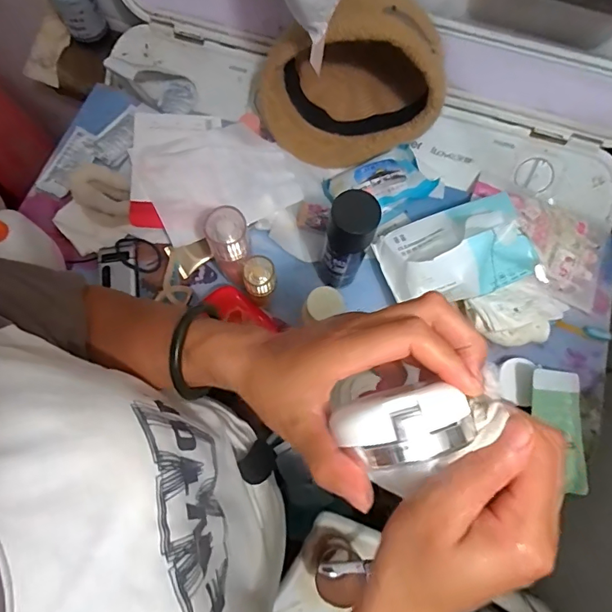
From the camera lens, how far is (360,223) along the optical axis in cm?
43.7

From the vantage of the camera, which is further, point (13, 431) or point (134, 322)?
point (134, 322)

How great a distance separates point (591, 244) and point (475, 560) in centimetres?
55.3

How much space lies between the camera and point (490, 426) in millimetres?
227

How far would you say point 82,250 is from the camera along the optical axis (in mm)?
615

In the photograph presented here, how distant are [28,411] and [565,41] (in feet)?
2.271

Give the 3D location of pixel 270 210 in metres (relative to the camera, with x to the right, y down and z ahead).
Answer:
(-0.050, -0.135, 0.602)

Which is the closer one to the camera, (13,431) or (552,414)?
(13,431)

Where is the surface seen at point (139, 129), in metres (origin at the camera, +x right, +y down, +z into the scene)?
(-0.240, -0.256, 0.606)

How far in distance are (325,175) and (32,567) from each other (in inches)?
22.19

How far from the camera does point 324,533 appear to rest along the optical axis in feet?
2.169

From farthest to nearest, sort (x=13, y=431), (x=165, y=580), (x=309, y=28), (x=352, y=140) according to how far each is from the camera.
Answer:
(x=352, y=140) → (x=309, y=28) → (x=165, y=580) → (x=13, y=431)

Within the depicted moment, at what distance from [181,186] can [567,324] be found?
0.545m

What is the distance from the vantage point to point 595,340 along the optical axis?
62.0cm

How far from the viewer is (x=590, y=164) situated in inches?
25.05

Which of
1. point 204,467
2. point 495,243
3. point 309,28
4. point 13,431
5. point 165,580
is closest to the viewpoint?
point 13,431

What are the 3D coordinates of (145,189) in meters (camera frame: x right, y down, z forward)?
(-0.211, -0.156, 0.563)

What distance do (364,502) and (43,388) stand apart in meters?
0.172

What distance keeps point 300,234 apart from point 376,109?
0.228 m

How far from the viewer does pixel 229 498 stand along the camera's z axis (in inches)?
15.37

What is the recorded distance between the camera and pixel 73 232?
0.617 m

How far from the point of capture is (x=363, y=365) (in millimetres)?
240

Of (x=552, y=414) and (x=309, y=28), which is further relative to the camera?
(x=552, y=414)
